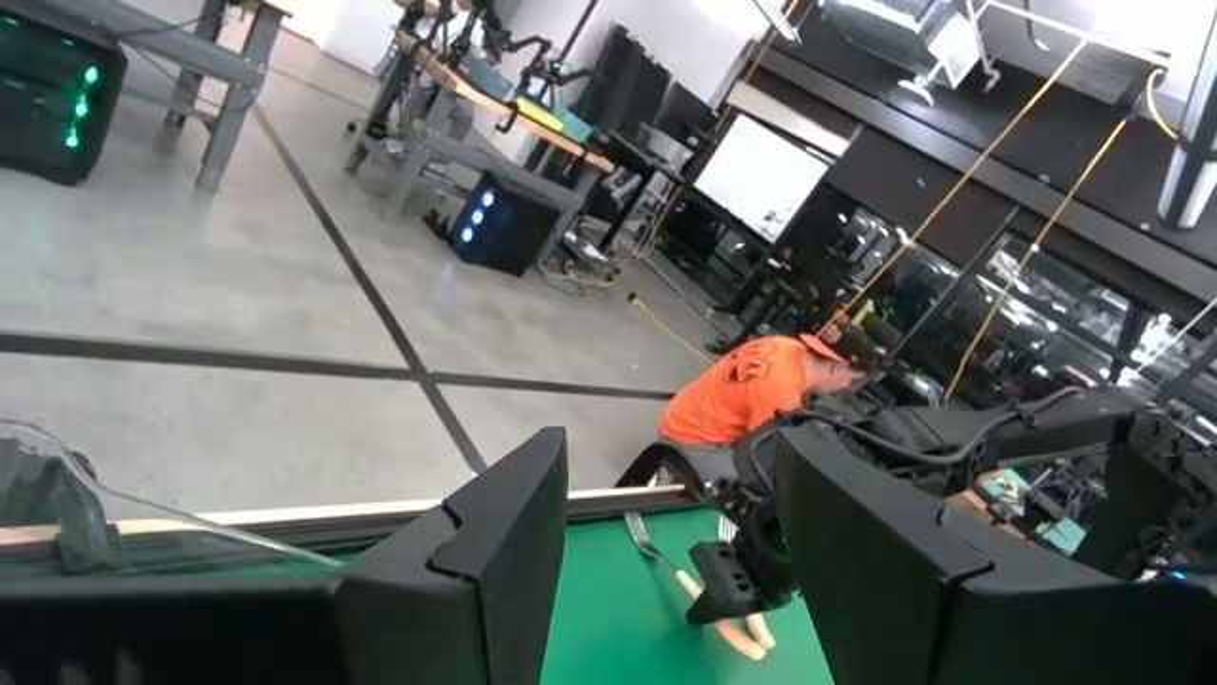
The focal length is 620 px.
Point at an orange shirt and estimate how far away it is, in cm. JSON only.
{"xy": [750, 389], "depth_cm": 228.2}
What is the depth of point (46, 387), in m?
1.350
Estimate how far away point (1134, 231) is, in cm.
412.3
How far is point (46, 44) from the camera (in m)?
1.763
